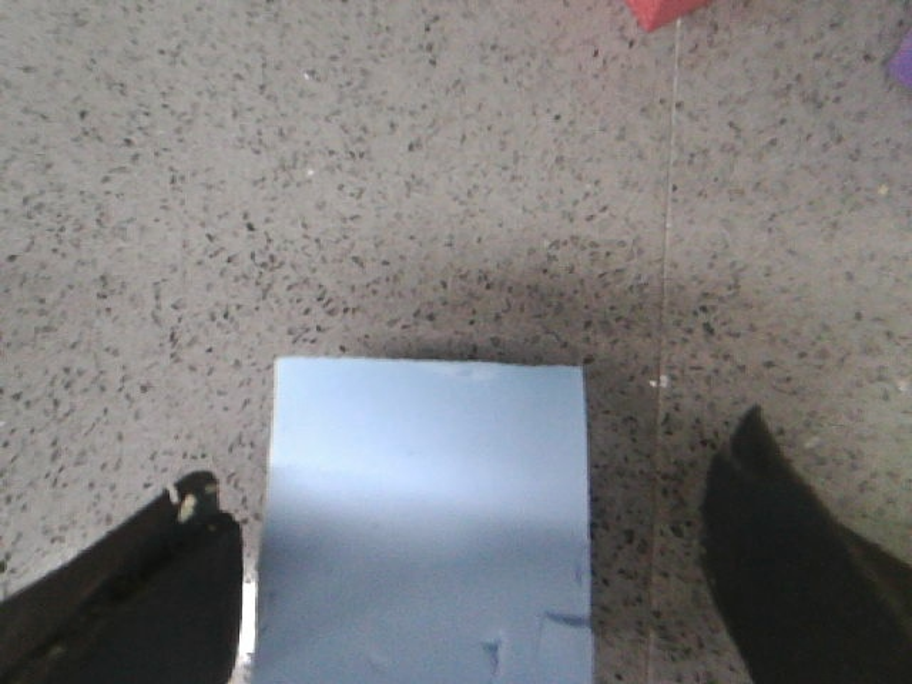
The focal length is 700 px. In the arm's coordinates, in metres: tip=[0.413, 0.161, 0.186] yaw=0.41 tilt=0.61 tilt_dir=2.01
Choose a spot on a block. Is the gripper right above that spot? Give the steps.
Block: pixel (429, 515)
Going straight down, the gripper lands at: (470, 516)
Offset right in the picture: about -0.007 m
Offset up in the picture: about 0.001 m
Picture right, in the arm's axes = (cos(yaw), sin(yaw)) = (cos(0.41), sin(0.41)) = (0.917, 0.399)
Picture up, in the arm's axes = (-sin(yaw), cos(yaw)) = (-0.399, 0.917)
Move = offset right * picture right + offset up * picture up = -0.007 * (0.917, 0.399) + 0.001 * (-0.399, 0.917) = (-0.007, -0.002) m
New position = tip + move = (0.413, 0.161) + (-0.007, -0.002) = (0.406, 0.159) m
Length of the move = sqrt((-0.007)^2 + (-0.002)^2) = 0.007 m
Lined up (within 0.02 m)? 0.007 < 0.02, so yes
